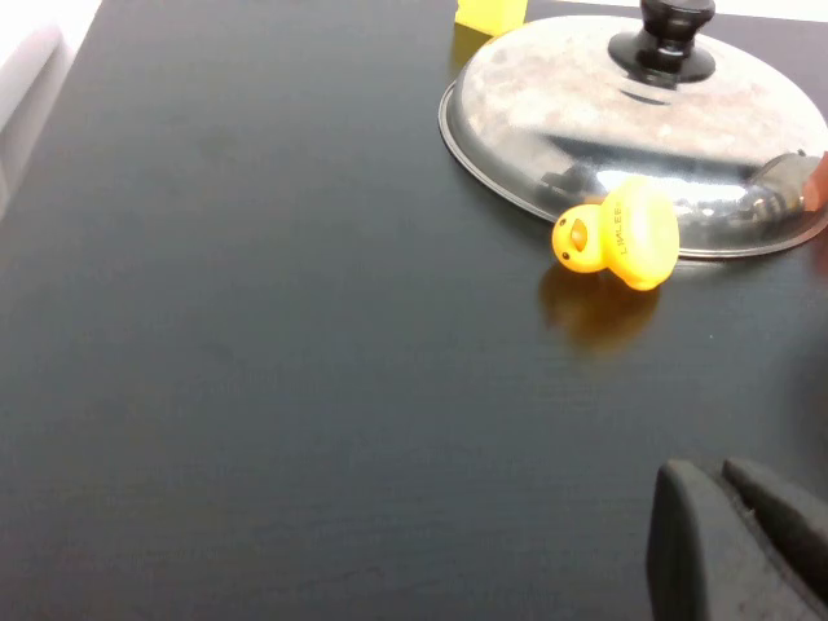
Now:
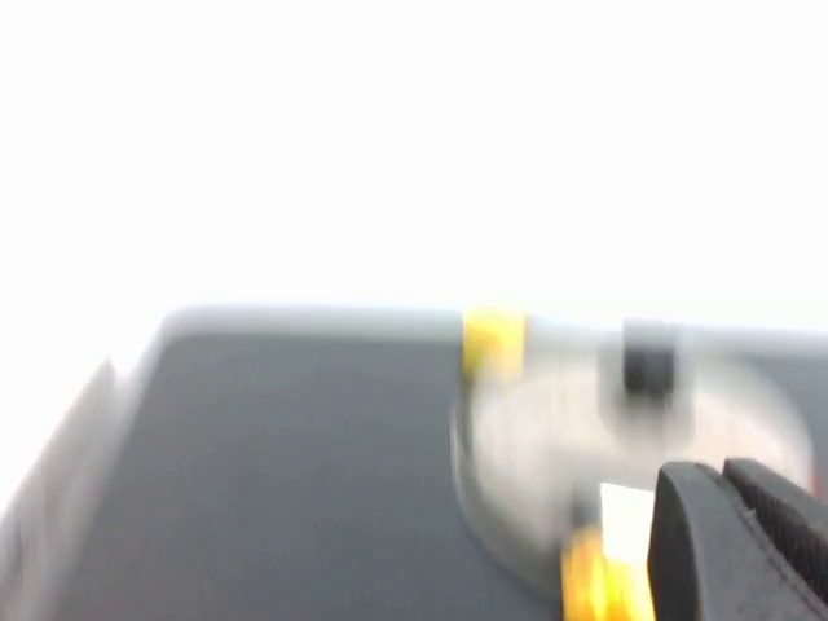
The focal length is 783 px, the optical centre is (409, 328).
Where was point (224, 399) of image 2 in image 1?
[206, 49]
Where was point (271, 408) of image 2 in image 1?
[259, 62]
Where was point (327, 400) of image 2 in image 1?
[324, 57]
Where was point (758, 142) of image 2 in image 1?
out of view
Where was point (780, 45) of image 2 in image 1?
out of view
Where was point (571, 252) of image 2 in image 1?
out of view
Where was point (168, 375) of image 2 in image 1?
[142, 21]
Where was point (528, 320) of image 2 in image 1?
out of view
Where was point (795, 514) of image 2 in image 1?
on the gripper
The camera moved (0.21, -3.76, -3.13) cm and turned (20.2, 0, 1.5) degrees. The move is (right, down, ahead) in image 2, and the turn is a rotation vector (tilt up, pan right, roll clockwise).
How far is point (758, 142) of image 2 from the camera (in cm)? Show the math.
Match in image 1: out of view, so can't triangulate
Estimated depth ≈ 62.9 cm
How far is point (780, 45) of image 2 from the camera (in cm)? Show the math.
Match in image 1: out of view, so can't triangulate
Estimated depth ≈ 60.0 cm
